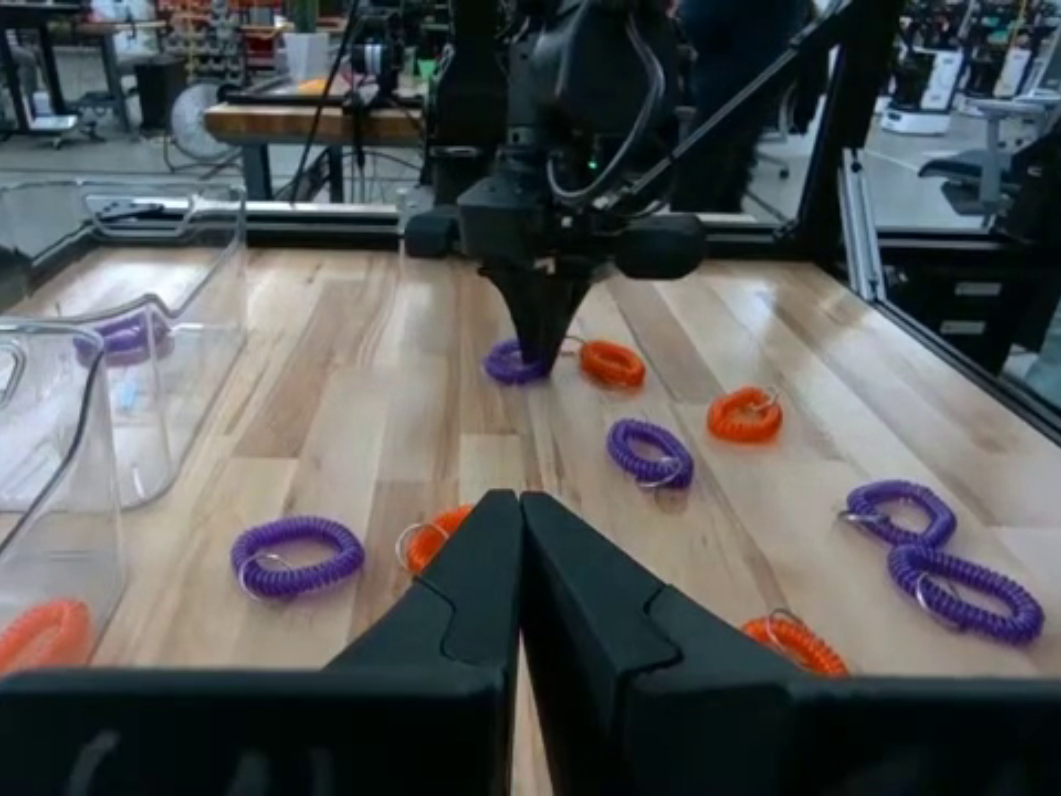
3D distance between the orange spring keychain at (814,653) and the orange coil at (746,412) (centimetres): 19.4
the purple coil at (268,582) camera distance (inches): 11.6
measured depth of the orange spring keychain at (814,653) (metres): 0.265
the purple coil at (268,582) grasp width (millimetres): 52
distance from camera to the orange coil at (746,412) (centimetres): 43.3
